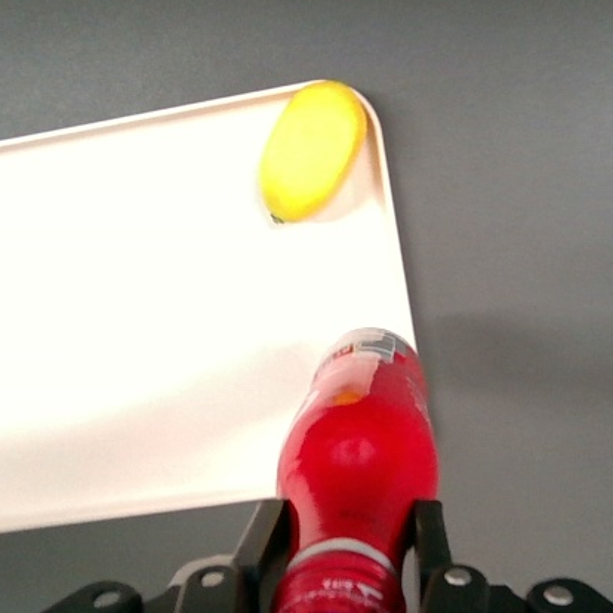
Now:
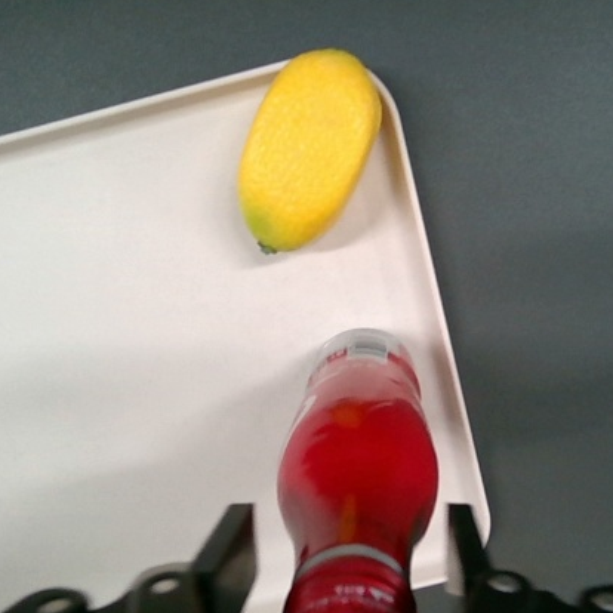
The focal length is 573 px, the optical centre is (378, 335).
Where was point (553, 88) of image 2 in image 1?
[500, 115]
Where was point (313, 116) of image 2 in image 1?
[314, 130]
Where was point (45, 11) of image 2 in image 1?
[130, 33]
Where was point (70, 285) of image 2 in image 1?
[133, 234]
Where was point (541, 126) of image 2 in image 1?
[489, 143]
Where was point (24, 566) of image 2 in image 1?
[84, 440]
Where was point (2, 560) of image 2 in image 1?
[69, 434]
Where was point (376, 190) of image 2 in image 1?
[361, 181]
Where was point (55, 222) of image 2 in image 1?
[126, 188]
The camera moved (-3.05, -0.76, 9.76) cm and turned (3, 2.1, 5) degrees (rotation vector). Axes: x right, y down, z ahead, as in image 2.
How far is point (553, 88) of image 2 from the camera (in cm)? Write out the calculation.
In image 1: (500, 115)
Lens distortion: small
With the camera's turn undone = (500, 115) rotated by (-3, -2.1, -5) degrees = (458, 141)
Parallax in x = 458 - 553 = -95 px
Pixels from centre = 458 - 378 = 80 px
Depth = (focal length * move right - pixels from centre * move ahead) / parallax = (573 * (-3.05) - 80 * 9.76) / (-95) = (-1747.65 - 780.8) / (-95) = -2528.45 / (-95) = 26.6 cm
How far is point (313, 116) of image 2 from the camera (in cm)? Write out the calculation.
In image 1: (314, 130)
Lens distortion: small
With the camera's turn undone = (314, 130) rotated by (-3, -2.1, -5) degrees = (278, 169)
Parallax in y = 169 - 116 = 53 px
Pixels from centre = 169 - 335 = -166 px
Depth = (focal length * move down - pixels from centre * move ahead) / parallax = (573 * (-0.76) - (-166) * 9.76) / 53 = (-435.48 - (-1620.16)) / 53 = 1184.68 / 53 = 22.4 cm
